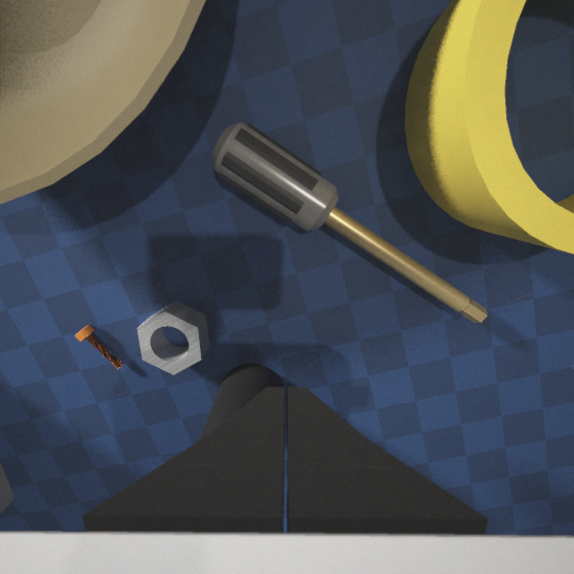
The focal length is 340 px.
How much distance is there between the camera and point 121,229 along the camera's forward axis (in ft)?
0.468

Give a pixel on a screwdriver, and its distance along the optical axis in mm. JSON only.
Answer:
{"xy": [316, 205], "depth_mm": 117}

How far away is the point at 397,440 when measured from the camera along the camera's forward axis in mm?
169

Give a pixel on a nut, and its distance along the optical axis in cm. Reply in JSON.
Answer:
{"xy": [169, 352], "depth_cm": 15.2}

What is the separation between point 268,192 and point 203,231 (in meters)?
0.039

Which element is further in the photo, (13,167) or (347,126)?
(347,126)

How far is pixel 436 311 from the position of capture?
0.487 ft

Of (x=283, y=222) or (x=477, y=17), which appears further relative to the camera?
(x=283, y=222)

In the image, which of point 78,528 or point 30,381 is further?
point 78,528

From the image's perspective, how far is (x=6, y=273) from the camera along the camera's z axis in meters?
0.150

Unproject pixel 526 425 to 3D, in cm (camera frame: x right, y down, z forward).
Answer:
(11.6, 6.7, 16.4)

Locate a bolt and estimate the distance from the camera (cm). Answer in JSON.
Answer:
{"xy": [97, 344], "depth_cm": 15.4}

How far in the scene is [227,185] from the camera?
0.446ft

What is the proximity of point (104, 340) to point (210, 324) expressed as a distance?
5.2cm

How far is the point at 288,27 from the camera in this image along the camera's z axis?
0.119m

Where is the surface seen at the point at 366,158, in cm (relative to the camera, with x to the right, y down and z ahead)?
(3.1, -5.0, 13.1)

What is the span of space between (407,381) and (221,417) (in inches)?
3.45

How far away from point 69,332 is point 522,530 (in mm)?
255

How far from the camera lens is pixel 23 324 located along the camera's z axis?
15.7 centimetres

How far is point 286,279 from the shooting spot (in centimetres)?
14.6
